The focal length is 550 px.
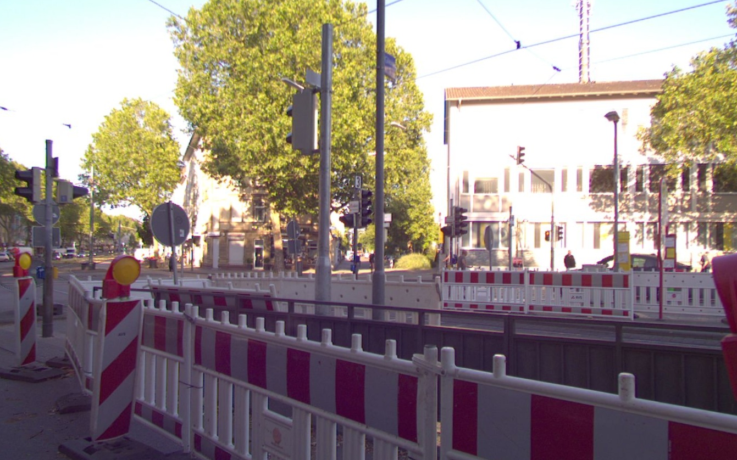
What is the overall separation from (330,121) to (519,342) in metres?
6.09

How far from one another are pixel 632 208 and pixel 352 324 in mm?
35644

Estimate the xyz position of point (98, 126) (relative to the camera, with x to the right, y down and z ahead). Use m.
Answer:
(-32.89, -12.25, 64.90)

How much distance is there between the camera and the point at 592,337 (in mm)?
11056

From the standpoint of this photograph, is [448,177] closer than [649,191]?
No

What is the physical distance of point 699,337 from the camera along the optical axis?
1020cm

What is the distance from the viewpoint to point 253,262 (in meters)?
53.3

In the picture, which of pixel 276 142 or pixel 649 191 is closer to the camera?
pixel 276 142

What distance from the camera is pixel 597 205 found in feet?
124

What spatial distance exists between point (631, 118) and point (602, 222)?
692 cm

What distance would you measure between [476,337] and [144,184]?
55.2 m

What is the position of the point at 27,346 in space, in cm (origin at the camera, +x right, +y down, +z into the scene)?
(-533, 178, 821)

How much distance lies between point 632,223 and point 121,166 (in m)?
47.6

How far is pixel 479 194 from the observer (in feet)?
144

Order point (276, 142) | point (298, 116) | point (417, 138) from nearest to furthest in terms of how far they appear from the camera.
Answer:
1. point (298, 116)
2. point (276, 142)
3. point (417, 138)

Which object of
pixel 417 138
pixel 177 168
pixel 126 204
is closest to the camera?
pixel 417 138

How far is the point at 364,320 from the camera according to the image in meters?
6.51

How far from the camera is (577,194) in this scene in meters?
38.0

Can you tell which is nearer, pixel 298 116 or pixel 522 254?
pixel 298 116

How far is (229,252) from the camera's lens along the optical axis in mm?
53242

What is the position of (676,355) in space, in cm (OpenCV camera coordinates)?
(466, 186, 861)

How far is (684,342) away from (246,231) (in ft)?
153

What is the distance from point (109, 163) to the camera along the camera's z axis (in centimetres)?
5694
